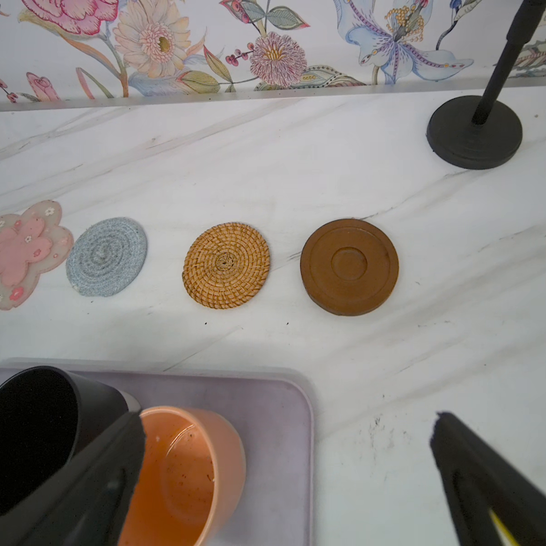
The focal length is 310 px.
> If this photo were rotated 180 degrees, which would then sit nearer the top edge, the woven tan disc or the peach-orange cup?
The peach-orange cup.
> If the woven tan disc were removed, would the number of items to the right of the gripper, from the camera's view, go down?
No.
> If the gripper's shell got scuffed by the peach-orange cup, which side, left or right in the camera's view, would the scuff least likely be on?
Right.
